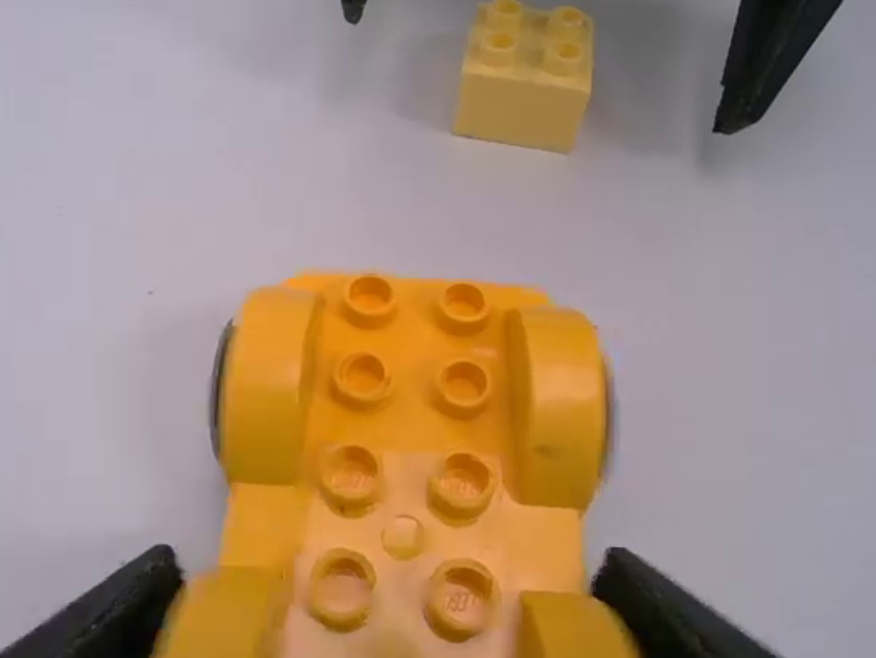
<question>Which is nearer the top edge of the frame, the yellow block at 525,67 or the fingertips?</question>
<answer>The yellow block at 525,67 is closer to the top edge than the fingertips.</answer>
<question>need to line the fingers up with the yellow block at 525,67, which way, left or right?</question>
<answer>For the yellow block at 525,67, it's right.</answer>
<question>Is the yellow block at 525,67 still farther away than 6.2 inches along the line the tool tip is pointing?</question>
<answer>nope</answer>
